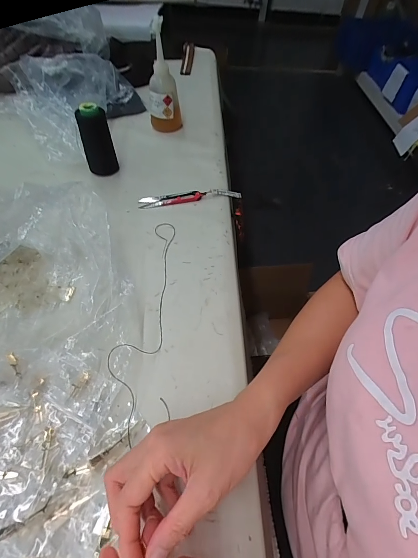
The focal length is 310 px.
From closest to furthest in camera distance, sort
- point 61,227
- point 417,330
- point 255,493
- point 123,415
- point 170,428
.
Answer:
point 417,330 → point 170,428 → point 255,493 → point 123,415 → point 61,227

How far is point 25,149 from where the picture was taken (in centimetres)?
60.6

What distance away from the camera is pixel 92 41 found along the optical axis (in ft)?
2.296

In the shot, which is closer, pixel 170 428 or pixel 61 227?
pixel 170 428

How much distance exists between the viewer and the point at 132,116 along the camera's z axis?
26.74 inches

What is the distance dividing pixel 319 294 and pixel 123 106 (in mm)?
606

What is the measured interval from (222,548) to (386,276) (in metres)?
0.264

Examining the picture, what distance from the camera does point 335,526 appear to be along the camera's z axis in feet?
0.916

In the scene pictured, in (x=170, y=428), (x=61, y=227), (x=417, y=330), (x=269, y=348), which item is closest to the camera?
(x=417, y=330)

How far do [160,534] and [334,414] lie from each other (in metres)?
0.158

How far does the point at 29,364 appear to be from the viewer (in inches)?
12.90

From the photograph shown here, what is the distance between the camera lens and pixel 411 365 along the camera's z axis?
19.6 centimetres

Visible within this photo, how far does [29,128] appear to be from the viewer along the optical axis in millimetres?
617

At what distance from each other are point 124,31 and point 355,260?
96.0 centimetres

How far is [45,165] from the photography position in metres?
0.575

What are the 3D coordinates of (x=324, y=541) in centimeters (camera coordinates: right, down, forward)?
(10.6, 24.2, 28.6)

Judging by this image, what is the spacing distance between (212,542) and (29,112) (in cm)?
77.7

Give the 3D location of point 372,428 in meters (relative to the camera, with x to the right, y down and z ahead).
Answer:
(0.111, 0.102, 0.211)

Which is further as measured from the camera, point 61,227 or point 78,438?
point 61,227

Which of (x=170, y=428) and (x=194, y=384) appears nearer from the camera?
(x=170, y=428)

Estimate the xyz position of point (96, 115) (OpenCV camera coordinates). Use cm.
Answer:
(-18.3, -26.6, 50.4)

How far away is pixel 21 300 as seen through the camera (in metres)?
0.399

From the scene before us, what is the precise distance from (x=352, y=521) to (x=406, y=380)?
4.47 inches
